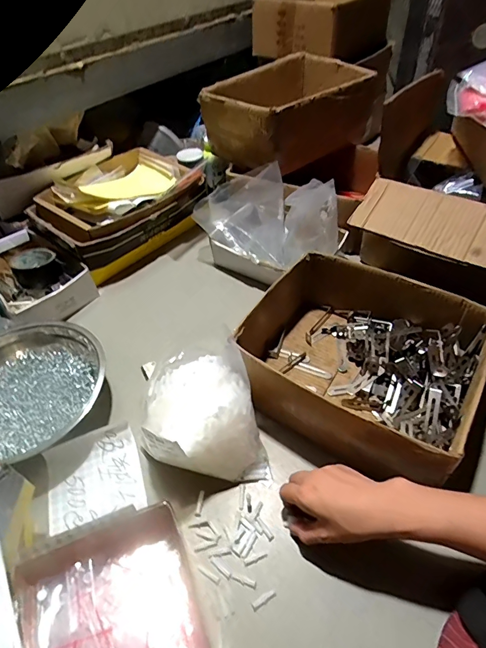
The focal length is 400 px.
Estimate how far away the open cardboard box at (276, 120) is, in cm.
89.7
